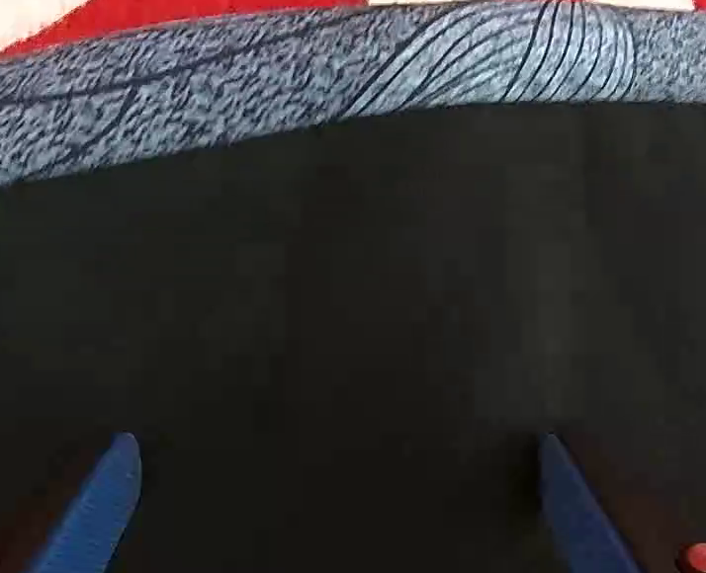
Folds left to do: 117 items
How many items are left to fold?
There are 117 items left to fold.
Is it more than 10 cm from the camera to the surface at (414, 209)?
yes
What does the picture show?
A large piece of black material with a patterned grey-blue band along its top, seen between two blue gripper fingers, with some red and white at the top edge.
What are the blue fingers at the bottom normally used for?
Gripping and picking up objects.
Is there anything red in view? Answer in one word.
Yes
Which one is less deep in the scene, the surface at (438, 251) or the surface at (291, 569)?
the surface at (291, 569)
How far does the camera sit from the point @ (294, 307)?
approx. 15.2 cm
